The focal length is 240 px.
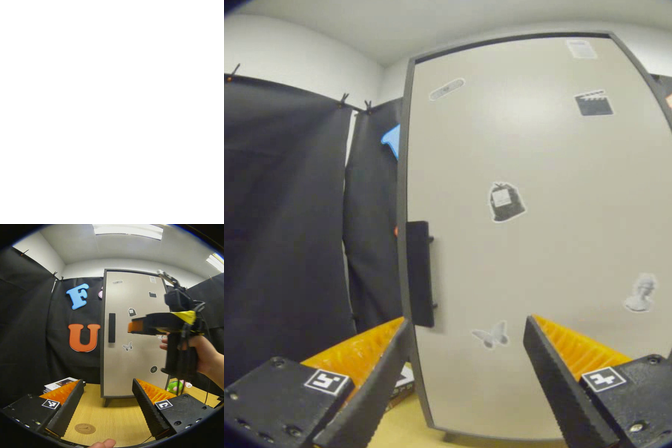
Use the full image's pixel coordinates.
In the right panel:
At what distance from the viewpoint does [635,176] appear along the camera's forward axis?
18.3 centimetres

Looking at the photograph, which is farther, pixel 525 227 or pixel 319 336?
pixel 319 336

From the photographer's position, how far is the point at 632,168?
18.4cm

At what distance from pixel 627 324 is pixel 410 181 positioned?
12.89 inches

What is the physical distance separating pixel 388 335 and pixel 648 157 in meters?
0.289

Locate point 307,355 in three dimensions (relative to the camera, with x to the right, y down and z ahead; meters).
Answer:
(-0.578, 0.589, 0.702)

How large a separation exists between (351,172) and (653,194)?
1161 mm

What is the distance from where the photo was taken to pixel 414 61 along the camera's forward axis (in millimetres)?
325

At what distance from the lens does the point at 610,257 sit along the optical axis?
0.641ft

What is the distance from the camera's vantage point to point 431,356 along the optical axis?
0.951ft

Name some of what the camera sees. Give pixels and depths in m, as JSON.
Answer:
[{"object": "door", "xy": [564, 252], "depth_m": 0.219}]

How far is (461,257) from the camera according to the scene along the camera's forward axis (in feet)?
0.889

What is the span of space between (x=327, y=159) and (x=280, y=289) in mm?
669

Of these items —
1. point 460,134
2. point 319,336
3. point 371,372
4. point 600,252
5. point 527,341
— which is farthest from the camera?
point 319,336

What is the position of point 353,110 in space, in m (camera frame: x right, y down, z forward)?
(-0.543, -0.728, 1.140)

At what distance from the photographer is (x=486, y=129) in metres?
0.262

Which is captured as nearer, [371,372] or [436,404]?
[371,372]

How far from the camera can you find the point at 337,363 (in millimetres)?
83
